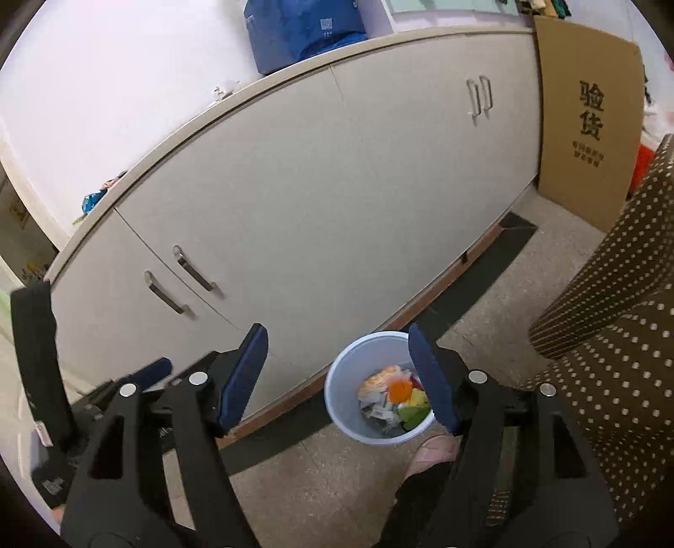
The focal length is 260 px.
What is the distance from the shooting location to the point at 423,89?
0.412 metres

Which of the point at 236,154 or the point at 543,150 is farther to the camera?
the point at 543,150

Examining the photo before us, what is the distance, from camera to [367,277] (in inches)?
23.99

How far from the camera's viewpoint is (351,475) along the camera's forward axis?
55.3 cm

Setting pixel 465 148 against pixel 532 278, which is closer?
pixel 465 148

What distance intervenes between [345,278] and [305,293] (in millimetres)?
98

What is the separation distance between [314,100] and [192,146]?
0.188 m

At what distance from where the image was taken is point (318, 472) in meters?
0.582

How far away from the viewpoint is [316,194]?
42.6 cm

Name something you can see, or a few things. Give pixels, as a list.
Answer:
- brown dotted cloth [610,337]

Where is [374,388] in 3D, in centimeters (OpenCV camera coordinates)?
(9.6, 34.3, 63.4)

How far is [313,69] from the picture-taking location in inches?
12.20

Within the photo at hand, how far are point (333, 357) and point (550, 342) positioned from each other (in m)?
0.578

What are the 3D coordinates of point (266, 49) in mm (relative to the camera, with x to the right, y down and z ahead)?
(-180, -524, 467)

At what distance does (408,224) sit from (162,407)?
1.933ft

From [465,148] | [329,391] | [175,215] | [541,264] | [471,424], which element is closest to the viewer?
[471,424]

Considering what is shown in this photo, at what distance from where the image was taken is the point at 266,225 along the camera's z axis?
407 mm

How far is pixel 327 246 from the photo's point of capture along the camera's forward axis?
19.63 inches
